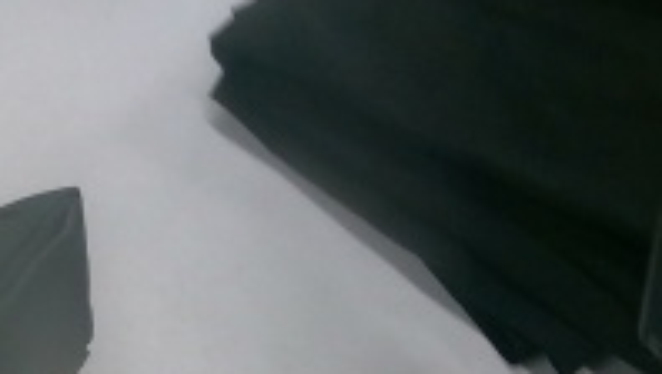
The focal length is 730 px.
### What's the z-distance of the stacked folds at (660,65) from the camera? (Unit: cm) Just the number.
17.5

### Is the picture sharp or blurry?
Rather blurry

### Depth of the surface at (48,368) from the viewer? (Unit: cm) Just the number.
8.5

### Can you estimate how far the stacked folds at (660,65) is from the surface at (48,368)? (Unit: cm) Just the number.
15.2

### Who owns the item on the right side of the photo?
Can't tell from the photo

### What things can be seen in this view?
A dark, folded fabric-like item and a grey object at the left edge are on a pale surface, with part of something at the right edge.

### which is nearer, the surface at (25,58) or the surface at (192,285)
surface at (192,285)

